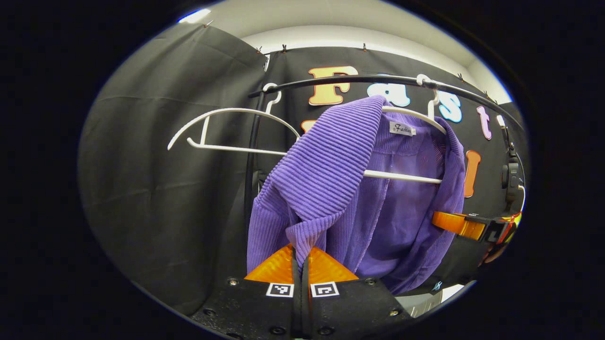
camera to the surface at [370, 67] distance pls
Round it.
About 64 cm.
Determine the distance from the black rail near [359, 80] to the purple ribbed cardigan near [326, 179]. Round it.
About 25 cm.
Answer this for the image: the surface at [194, 234] closer to the camera than the black rail near [359, 80]? (yes/no)
No.
Tell me how far into the scene the purple ribbed cardigan near [326, 179] sits, measured from the camera. Round it.
About 9 cm.
the depth at the surface at [257, 172]? Round it.
About 90 cm.
